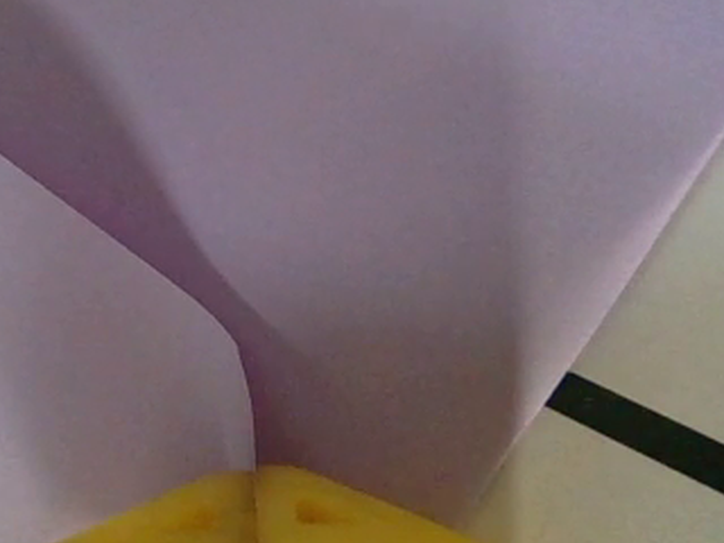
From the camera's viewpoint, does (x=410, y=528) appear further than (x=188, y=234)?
No

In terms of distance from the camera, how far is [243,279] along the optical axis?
9.8 cm

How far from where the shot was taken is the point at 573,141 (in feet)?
0.281

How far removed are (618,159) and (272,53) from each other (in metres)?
0.037

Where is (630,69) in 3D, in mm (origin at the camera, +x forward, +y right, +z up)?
(84, 24, 19)

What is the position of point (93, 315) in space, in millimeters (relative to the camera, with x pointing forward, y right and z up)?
(97, -30, -5)

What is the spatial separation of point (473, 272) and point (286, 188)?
22mm

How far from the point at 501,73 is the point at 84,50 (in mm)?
50

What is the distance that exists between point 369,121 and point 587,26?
0.074 ft

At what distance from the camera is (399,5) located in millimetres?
91

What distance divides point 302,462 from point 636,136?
46 mm

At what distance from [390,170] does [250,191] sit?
0.053 feet

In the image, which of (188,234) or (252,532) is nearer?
(252,532)

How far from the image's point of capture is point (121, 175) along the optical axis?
0.329 ft

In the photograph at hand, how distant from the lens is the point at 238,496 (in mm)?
84

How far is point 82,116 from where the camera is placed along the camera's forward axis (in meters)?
0.102

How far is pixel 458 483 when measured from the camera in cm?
9.1

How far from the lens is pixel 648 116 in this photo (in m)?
0.083

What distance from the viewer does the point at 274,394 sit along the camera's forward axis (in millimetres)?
97

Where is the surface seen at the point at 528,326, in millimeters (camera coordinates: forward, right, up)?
(88, 15, -5)
